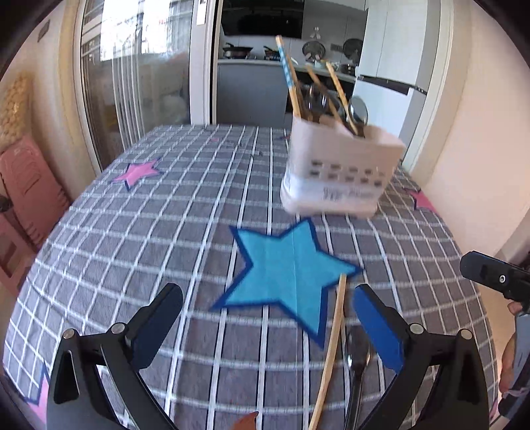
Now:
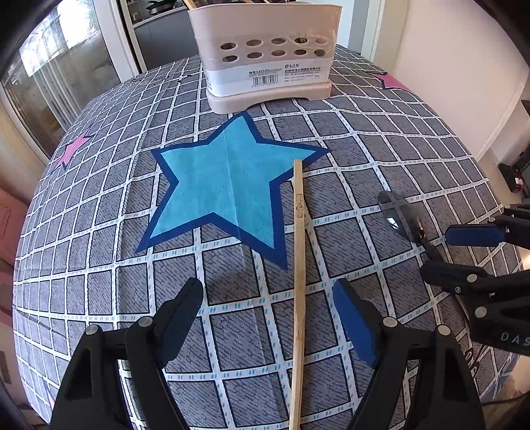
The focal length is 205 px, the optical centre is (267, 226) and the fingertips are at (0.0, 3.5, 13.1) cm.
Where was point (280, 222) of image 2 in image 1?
[324, 319]
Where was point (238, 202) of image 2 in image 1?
[299, 298]
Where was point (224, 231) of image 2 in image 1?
[286, 314]
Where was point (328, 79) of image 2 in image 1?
[376, 202]
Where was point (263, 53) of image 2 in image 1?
[339, 176]
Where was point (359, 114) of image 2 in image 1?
[391, 238]
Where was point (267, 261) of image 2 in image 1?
[311, 342]
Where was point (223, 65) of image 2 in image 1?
[306, 176]
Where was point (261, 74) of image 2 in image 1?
[331, 191]
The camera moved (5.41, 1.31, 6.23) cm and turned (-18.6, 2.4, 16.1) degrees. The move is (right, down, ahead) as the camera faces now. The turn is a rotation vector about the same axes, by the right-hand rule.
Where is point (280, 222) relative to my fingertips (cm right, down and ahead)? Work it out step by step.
In image 1: (324, 319)
Lens distortion: too large to triangulate
Depth ≈ 14.0 cm
Right of the camera = (x - centre x) * depth / focal length = (280 - 267) * 14.0 / 205 = 0.9 cm
Down from the camera = (y - centre y) * depth / focal length = (222 - 226) * 14.0 / 205 = -0.3 cm
From the fingertips = (right, down, depth) - fingertips = (0.9, -0.3, 14.0) - (0.0, 3.5, 13.1) = (0.9, -3.8, 0.9) cm
Would closing now pinch that exact spot? no
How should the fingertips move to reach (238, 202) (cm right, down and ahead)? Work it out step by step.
In image 1: (299, 298)
Lens distortion: small
Corrected for the turn = (299, 298) rotated by (18.6, -2.4, -16.1) degrees = (298, 220)
Shift in x = 298 - 238 = 60 px
Pixels from centre = 298 - 267 = 31 px
Depth = (focal length * move right - pixels from centre * move ahead) / shift = (205 * 5.41 - 31 * 6.23) / 60 = (1109.05 - 193.13) / 60 = 915.92 / 60 = 15.3 cm
Right of the camera = (x - centre x) * depth / focal length = (238 - 267) * 15.3 / 205 = -2.2 cm
Down from the camera = (y - centre y) * depth / focal length = (202 - 226) * 15.3 / 205 = -1.8 cm
From the fingertips = (right, down, depth) - fingertips = (-2.2, -1.8, 15.3) - (0.0, 3.5, 13.1) = (-2.2, -5.3, 2.2) cm
Would closing now pinch that exact spot? no
